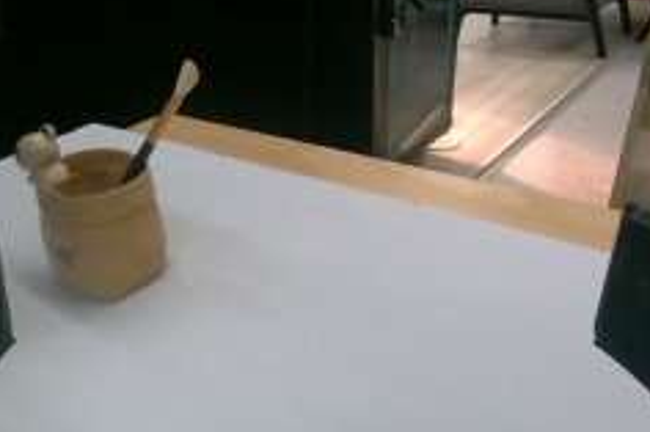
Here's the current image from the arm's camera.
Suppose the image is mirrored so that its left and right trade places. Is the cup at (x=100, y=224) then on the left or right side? right
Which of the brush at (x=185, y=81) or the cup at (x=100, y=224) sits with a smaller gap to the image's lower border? the cup
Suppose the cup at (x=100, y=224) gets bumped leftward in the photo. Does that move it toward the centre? no
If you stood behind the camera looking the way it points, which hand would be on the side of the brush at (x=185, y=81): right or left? left
